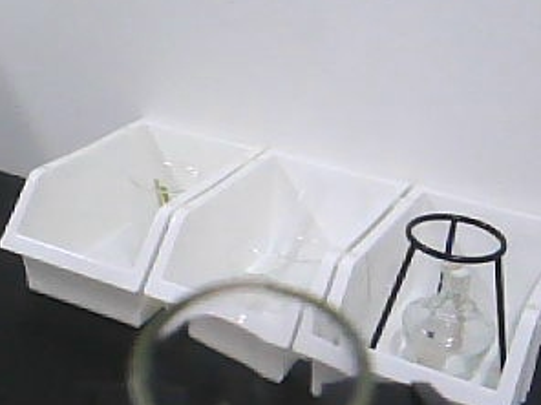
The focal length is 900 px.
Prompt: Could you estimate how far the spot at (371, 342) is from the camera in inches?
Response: About 29 inches.

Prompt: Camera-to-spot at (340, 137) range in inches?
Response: About 36 inches.

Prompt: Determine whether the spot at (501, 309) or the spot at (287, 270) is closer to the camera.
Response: The spot at (501, 309).

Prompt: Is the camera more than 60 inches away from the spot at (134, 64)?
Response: No.

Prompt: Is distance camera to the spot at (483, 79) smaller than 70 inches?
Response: Yes.

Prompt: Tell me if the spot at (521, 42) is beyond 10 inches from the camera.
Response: Yes.

